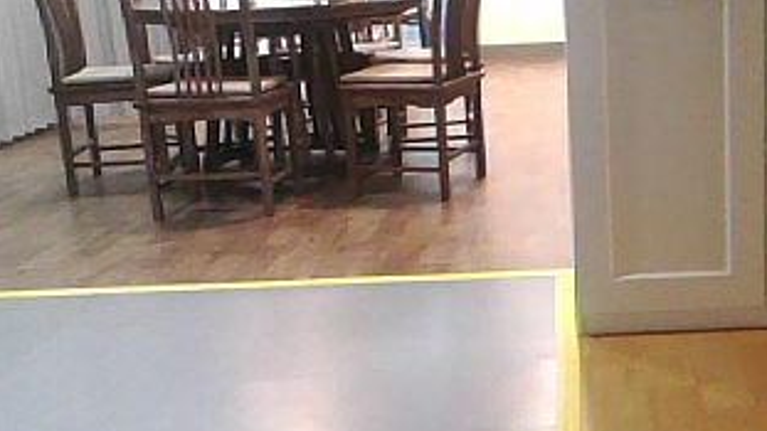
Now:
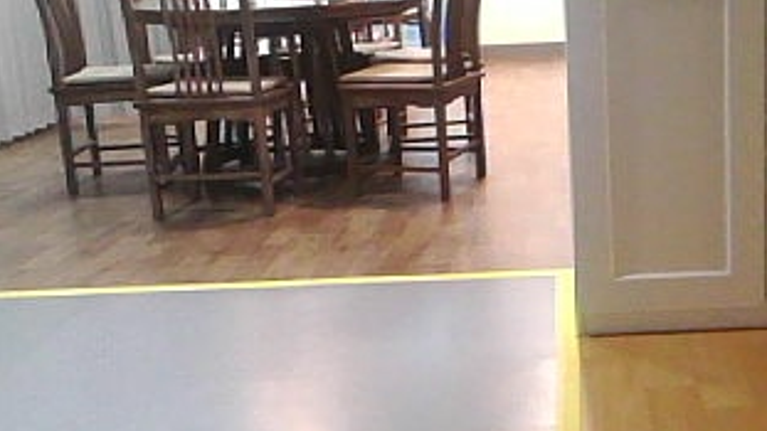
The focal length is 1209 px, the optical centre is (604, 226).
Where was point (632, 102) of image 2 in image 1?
[632, 102]
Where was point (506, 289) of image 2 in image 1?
[506, 289]
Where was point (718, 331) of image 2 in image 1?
[718, 331]
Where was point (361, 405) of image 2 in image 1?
[361, 404]
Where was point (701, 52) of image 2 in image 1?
[701, 52]
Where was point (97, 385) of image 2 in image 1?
[97, 385]
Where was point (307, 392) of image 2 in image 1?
[306, 392]
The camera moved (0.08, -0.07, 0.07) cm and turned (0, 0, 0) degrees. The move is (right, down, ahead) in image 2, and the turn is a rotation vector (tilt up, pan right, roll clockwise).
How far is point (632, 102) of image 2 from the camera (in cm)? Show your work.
Match in image 1: (632, 102)
Lens distortion: small
With the camera's turn undone = (632, 102) rotated by (0, 0, 0) degrees = (632, 102)
Parallax in x = 632 - 632 = 0 px, too small to triangulate
Depth: about 291.9 cm
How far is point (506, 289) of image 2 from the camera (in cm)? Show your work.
Match in image 1: (506, 289)
Lens distortion: small
With the camera's turn undone = (506, 289) rotated by (0, 0, 0) degrees = (506, 289)
Parallax in x = 506 - 506 = 0 px, too small to triangulate
Depth: about 347.5 cm
